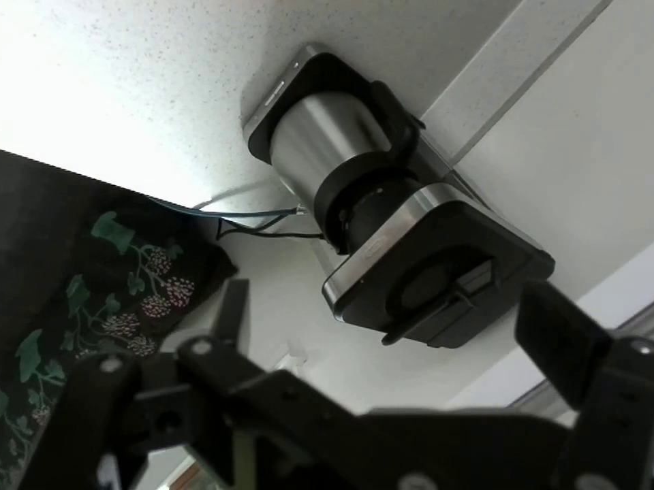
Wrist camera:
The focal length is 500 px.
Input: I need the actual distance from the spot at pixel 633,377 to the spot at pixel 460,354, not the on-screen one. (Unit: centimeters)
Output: 64.3 cm.
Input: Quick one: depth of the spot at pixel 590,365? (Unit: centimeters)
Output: 12.9 cm.
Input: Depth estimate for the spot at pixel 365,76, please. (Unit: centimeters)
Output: 73.1 cm.
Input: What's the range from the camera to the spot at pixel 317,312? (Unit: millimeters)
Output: 912 mm.
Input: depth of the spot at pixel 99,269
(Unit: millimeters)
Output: 1154 mm.
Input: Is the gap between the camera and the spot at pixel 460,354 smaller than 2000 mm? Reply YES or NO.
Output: YES.
